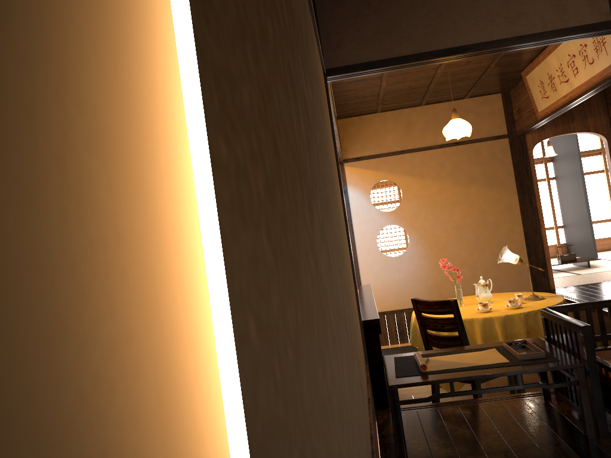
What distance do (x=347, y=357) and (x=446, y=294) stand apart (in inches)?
235

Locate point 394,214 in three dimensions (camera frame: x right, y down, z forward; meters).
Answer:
(1.16, 0.01, 6.93)

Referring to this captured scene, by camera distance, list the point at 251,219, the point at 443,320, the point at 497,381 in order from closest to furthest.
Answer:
the point at 251,219 → the point at 443,320 → the point at 497,381

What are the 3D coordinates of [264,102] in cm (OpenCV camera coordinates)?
(-3, -9, 44)

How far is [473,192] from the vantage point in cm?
684

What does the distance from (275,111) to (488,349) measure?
2643 mm

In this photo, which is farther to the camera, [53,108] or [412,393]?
[412,393]

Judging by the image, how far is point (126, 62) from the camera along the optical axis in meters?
0.33

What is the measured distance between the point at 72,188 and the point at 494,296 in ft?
17.6

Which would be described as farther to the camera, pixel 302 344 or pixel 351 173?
pixel 351 173

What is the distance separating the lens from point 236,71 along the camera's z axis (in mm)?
333

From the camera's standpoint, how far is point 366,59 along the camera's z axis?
3136mm

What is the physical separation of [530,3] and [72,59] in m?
3.34

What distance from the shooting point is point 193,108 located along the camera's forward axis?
130 inches

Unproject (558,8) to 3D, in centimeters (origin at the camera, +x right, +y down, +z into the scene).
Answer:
(146, -118, 304)

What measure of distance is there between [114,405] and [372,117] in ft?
22.8

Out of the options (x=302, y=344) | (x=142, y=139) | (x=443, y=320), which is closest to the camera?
(x=142, y=139)

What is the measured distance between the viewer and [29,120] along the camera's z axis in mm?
210

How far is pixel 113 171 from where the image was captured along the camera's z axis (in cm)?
28

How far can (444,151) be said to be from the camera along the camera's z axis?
690 centimetres

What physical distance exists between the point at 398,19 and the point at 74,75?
3140 millimetres

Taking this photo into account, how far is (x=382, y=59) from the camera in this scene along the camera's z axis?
312 centimetres

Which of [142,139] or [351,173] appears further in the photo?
[351,173]
